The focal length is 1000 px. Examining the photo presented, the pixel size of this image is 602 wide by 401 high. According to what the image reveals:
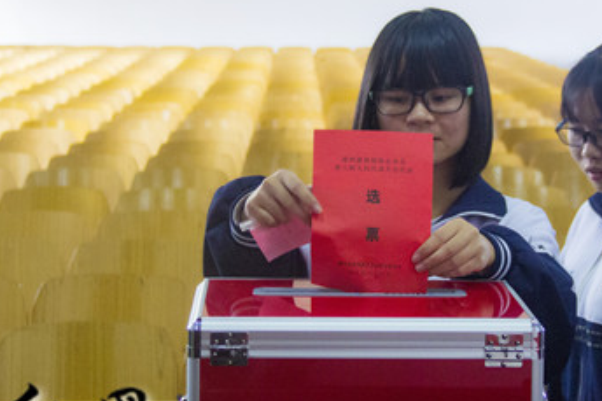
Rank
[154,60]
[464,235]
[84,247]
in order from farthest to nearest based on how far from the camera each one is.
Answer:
1. [154,60]
2. [84,247]
3. [464,235]

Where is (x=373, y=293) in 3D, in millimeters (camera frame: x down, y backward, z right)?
(90, -968, 70)

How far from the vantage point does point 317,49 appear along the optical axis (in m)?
13.9

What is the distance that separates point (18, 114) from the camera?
6.60 m

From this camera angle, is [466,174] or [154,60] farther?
[154,60]

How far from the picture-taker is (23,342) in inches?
94.1

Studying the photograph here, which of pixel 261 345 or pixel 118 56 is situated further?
pixel 118 56

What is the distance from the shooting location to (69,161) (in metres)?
4.85

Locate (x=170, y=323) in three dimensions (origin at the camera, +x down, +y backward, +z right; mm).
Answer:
(337, -2798, -358)

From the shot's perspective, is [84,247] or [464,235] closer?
[464,235]

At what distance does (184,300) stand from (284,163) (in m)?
1.85

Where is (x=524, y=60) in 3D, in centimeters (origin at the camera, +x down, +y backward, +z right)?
(-163, -1151, 259)

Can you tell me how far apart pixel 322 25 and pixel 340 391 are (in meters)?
13.9

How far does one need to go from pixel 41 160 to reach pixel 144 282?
2725mm

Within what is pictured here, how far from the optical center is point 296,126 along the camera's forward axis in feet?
19.1

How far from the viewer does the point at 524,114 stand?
6544 mm

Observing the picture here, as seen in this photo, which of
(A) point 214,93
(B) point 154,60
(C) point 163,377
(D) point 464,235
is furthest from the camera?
(B) point 154,60

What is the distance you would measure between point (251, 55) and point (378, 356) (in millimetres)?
12021

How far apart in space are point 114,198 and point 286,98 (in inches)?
123

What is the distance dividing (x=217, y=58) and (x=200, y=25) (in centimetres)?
285

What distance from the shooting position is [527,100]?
763cm

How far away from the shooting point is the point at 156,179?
4507mm

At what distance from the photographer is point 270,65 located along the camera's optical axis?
11533mm
